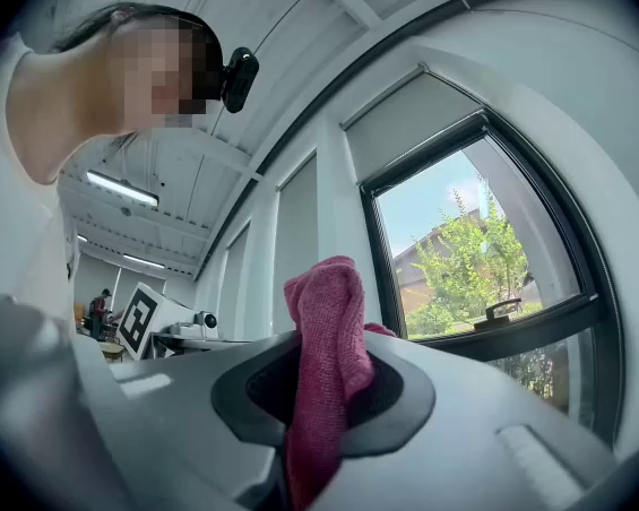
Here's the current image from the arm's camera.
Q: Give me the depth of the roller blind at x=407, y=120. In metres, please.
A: 0.699 m
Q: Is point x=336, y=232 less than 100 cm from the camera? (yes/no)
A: Yes
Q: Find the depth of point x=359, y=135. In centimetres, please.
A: 97.7 cm
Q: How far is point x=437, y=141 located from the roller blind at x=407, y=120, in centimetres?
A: 26.1 cm
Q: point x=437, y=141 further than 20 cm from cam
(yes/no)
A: Yes
